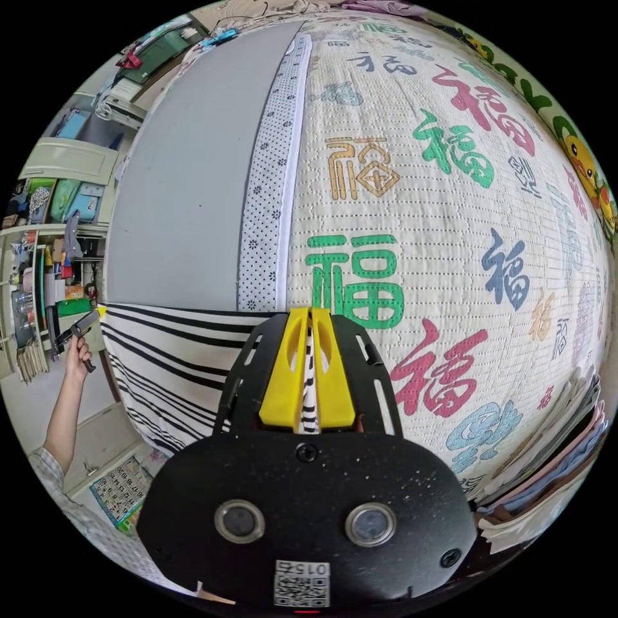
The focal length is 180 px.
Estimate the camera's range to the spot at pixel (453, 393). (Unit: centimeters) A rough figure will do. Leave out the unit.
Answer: 17
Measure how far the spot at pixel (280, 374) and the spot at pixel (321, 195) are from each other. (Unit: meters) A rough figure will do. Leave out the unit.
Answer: 0.18
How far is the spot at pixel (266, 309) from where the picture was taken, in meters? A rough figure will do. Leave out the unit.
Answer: 0.19
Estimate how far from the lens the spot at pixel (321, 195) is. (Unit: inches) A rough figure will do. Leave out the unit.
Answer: 7
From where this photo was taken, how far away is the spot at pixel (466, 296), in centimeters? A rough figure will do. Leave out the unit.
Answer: 15
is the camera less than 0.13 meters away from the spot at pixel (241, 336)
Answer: No
